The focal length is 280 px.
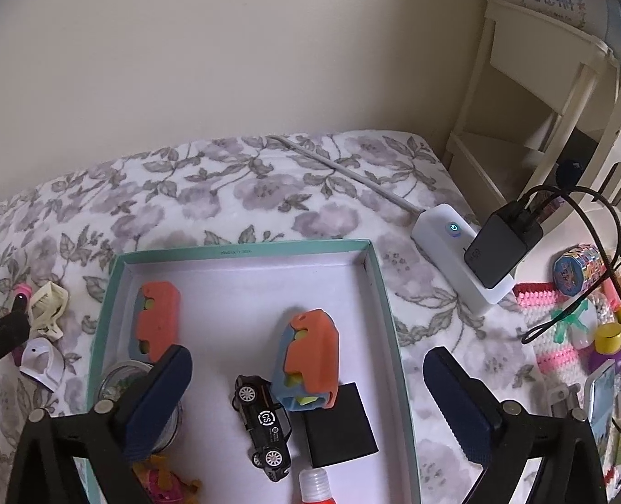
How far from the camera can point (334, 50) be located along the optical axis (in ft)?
1.059

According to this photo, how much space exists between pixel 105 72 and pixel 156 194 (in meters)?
0.229

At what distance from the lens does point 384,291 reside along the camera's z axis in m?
0.206

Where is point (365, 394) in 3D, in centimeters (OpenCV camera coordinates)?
(4.1, 10.5, 18.5)

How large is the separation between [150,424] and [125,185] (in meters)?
0.354

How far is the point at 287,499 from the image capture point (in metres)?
0.135

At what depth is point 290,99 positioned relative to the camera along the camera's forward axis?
14.61 inches

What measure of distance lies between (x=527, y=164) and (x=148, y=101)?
2.494 feet

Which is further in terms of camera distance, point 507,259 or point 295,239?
point 295,239

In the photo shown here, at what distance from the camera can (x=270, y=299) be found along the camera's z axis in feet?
0.754

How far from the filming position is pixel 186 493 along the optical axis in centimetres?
12.4

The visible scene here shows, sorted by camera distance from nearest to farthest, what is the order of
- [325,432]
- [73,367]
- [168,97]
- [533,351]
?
1. [325,432]
2. [73,367]
3. [533,351]
4. [168,97]

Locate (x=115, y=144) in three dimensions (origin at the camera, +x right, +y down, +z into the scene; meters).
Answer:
(-0.311, -0.178, 0.348)

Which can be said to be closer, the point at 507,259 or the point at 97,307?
the point at 507,259

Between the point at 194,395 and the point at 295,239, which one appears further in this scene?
the point at 295,239

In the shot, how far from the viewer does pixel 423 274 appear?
25.4 centimetres

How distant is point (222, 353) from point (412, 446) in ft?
0.507

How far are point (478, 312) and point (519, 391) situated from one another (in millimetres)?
91

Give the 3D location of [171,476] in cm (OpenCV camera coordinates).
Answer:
(-9.1, 14.7, 12.4)

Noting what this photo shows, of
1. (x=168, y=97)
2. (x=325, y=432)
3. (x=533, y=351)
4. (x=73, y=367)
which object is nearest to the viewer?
(x=325, y=432)

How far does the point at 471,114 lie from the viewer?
0.396 m

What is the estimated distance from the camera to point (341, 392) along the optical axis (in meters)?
0.162

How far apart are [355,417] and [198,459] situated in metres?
0.117
